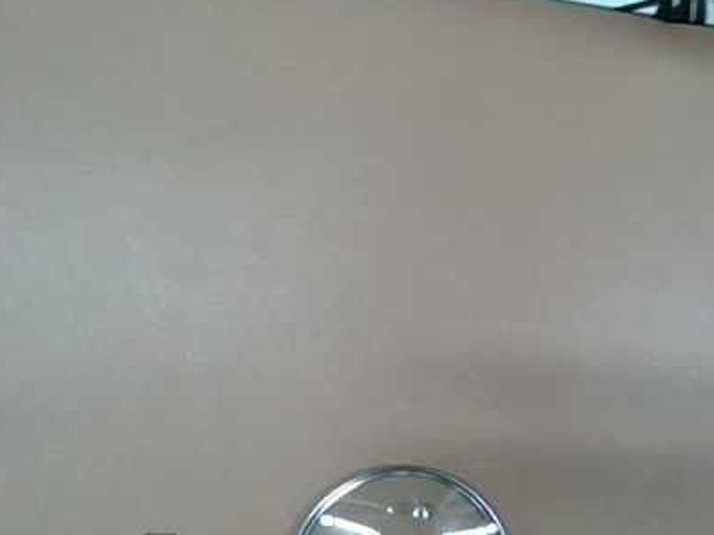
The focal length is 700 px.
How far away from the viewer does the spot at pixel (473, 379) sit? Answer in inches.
21.5
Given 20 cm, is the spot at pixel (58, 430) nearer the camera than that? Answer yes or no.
No
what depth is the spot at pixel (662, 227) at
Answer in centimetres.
55.7
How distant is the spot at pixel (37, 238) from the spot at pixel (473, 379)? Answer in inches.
13.7
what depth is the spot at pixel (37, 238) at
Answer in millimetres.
553
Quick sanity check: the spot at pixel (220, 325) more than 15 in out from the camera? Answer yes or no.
Yes
